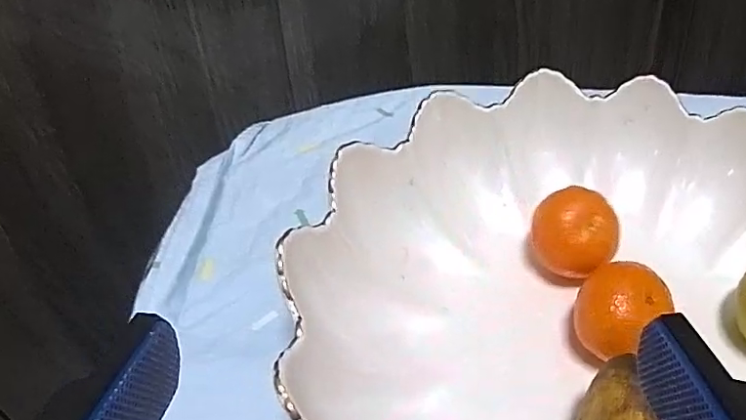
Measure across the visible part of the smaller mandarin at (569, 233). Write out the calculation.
Physical size ≈ 4.6 cm
Edges: (535, 259), (610, 204)
Size in the image = √((610 - 535)² + (259 - 204)²) = 93 px
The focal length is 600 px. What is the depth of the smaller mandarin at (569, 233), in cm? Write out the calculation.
Distance = focal length · physical size / size in the image = 600 · 4.6 / 93 = 29.7 cm
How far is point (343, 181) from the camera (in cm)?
27.1
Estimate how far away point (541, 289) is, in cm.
28.9
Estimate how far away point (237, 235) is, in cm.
32.5
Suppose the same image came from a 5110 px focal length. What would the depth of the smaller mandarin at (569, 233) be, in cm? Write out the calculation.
Distance = focal length · physical size / size in the image = 5110 · 4.6 / 93 = 252.8 cm
